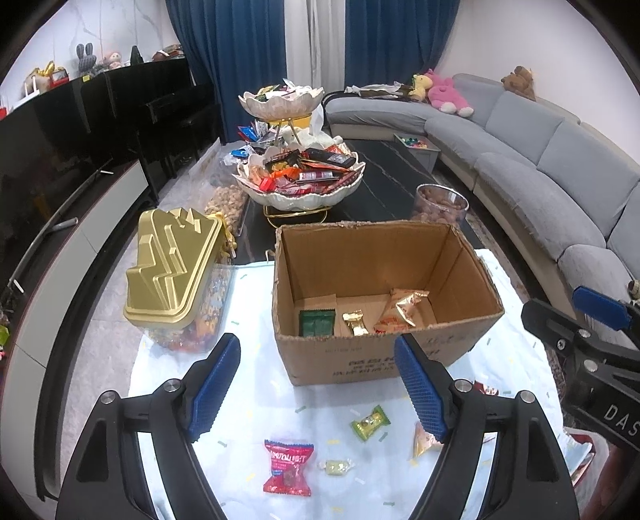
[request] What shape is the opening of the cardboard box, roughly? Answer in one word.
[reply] rectangular
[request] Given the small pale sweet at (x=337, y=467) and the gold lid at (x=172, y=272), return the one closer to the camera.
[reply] small pale sweet
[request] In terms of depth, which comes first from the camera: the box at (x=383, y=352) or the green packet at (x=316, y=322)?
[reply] box
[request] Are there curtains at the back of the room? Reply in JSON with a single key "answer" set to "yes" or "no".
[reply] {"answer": "yes"}
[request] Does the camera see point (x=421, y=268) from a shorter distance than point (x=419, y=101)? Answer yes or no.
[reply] Yes.
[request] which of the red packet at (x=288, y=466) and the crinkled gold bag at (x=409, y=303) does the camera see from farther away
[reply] crinkled gold bag
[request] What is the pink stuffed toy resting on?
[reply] The pink stuffed toy is resting on the grey sofa.
